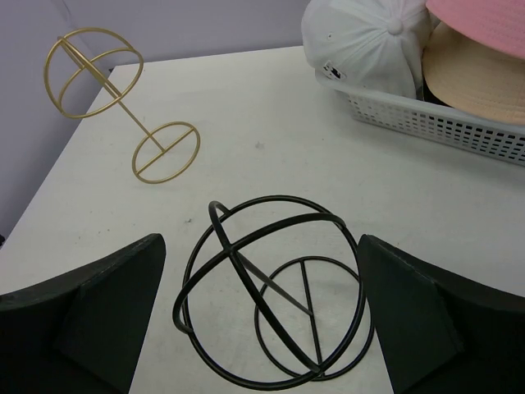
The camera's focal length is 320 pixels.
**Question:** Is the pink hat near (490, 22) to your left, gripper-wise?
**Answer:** no

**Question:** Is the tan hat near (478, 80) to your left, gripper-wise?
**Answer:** no

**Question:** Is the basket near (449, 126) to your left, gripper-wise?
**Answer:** no

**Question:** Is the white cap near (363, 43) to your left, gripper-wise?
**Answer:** no

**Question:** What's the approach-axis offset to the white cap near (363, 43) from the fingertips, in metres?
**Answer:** About 0.286 metres along the axis.

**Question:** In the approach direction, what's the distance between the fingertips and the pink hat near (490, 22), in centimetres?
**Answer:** 22.4 centimetres from the fingertips.

